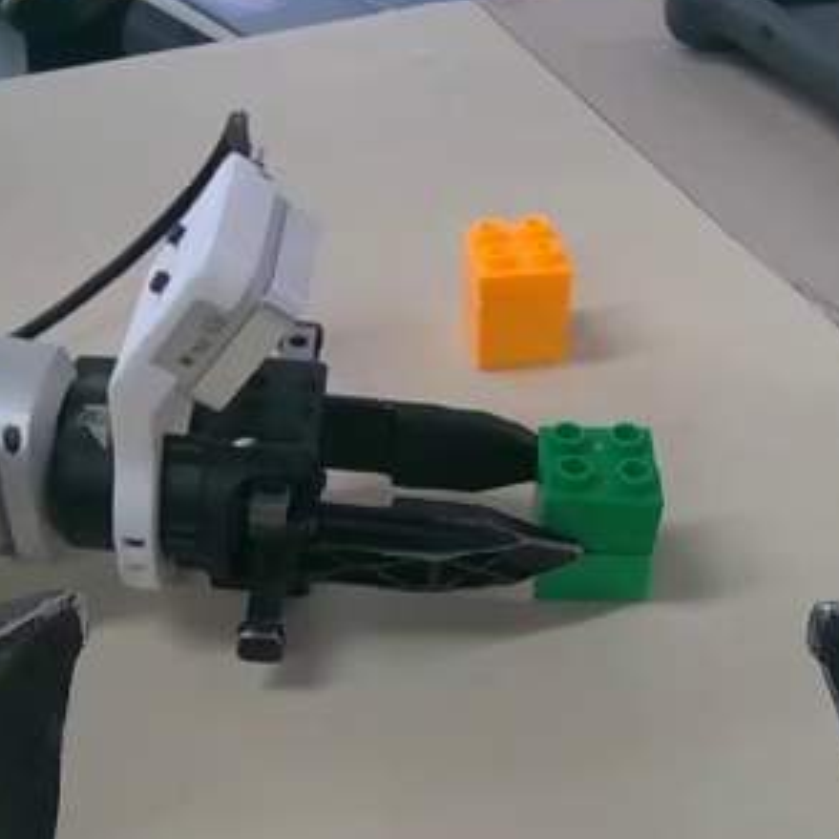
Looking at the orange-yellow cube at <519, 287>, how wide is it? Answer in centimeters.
About 3.3 cm

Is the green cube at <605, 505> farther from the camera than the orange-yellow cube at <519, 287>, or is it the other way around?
The orange-yellow cube

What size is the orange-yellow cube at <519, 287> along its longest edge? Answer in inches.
About 2.0 in

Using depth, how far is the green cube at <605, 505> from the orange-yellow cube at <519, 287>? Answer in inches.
About 4.2 in

